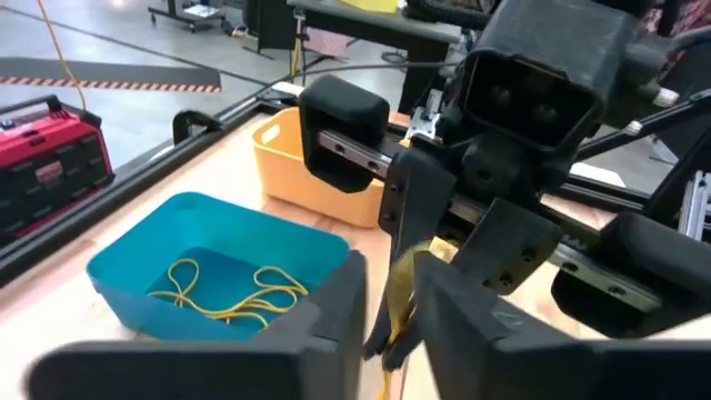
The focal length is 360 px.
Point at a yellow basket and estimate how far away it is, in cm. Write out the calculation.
Pixel: (290, 183)
Opposite edges: (257, 129), (368, 227)
Size in pixels = √((368 - 257)² + (227 - 129)²) = 148 px
Real size ≈ 19.5 cm
Distance from the camera = focal length × real size / size in pixels = 360 × 19.5 / 148 = 47.4 cm
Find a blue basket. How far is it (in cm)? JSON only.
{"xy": [201, 228], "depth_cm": 37.8}
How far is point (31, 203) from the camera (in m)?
1.331
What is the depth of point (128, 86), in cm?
257.1
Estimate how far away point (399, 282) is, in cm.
13.6
